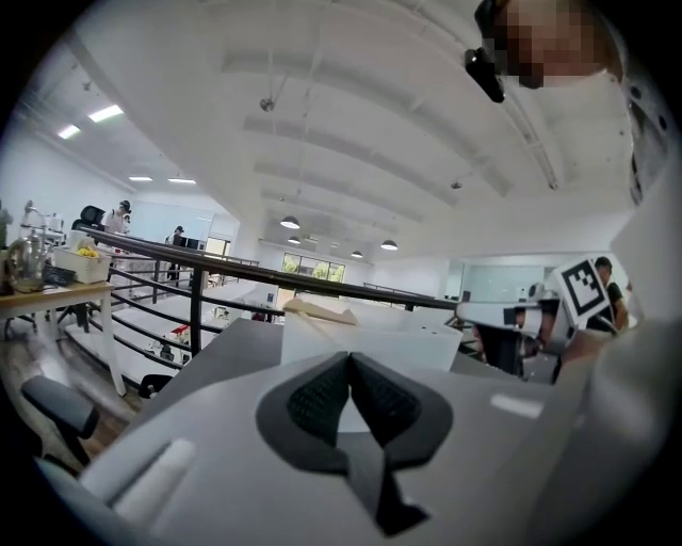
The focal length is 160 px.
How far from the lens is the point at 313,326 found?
8.31 inches

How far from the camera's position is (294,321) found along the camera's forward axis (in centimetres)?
21.6

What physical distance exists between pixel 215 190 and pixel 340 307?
3852mm

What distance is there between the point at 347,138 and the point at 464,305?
3635 mm

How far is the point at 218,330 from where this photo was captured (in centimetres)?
78.8

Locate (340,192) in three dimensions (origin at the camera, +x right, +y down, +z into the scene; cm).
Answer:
(-16.1, -231.1, 437.6)

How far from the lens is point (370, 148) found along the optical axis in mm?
2816

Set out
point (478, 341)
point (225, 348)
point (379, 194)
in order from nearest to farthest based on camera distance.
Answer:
1. point (478, 341)
2. point (225, 348)
3. point (379, 194)

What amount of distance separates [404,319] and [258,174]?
5.460 meters

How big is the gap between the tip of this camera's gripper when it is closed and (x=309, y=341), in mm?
121

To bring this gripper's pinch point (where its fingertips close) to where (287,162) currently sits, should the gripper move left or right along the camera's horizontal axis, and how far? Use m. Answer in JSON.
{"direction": "left", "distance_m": 1.535}

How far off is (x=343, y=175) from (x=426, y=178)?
2.105 m

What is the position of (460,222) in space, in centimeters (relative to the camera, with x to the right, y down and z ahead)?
(328.6, -142.1, 391.5)

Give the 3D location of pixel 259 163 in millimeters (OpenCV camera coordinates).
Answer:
(-2370, -2971, 3594)

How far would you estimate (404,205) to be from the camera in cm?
469.1

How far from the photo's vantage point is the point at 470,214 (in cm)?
363.4

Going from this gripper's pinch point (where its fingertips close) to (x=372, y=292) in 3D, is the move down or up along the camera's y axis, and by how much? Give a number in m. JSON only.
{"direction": "down", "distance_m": 0.078}

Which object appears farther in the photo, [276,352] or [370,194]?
[370,194]

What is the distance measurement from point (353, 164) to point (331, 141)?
79.3 centimetres

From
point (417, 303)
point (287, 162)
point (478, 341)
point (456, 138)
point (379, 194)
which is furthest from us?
point (379, 194)

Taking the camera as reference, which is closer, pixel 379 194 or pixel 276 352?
pixel 276 352

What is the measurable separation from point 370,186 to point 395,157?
128.2 centimetres

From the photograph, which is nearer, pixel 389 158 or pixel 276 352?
pixel 276 352

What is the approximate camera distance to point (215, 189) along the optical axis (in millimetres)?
2539

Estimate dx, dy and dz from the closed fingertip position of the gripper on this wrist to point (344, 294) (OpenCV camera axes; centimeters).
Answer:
(-1.5, 8.6, 85.0)

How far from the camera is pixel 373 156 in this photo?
3.020 meters

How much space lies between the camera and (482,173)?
2332 millimetres
